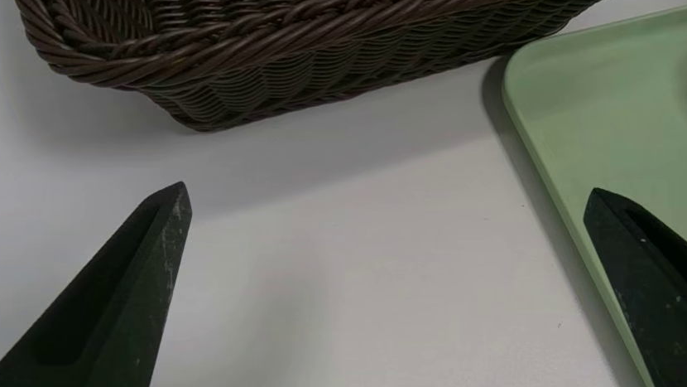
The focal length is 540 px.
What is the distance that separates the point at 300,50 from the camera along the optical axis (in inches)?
7.64

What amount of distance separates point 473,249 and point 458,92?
0.309ft

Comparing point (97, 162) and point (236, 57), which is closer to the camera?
point (236, 57)

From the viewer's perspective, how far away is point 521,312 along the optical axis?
0.246 meters

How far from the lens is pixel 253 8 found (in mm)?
311

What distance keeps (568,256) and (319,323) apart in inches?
4.95

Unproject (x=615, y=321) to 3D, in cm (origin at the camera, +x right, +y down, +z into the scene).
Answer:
(12.6, 6.0, 24.4)

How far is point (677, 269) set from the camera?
9.2 cm

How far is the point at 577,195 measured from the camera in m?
0.271

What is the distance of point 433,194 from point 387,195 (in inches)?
0.92

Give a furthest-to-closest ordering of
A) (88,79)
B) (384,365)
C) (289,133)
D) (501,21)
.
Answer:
(289,133) > (501,21) > (384,365) > (88,79)

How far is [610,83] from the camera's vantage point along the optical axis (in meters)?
0.304

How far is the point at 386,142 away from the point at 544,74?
100 mm

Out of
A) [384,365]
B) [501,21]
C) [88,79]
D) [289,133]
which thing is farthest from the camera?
[289,133]

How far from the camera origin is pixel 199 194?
272 mm

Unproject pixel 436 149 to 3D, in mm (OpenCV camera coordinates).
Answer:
(50, -23, 286)

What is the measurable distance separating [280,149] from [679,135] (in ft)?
0.708

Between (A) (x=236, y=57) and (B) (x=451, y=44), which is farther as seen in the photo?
(B) (x=451, y=44)

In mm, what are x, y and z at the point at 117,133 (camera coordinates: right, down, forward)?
(-121, -32, 288)

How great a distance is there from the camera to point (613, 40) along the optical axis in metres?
0.317

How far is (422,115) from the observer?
29.6cm

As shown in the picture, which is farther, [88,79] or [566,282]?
[566,282]

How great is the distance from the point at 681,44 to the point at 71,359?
1.178 feet
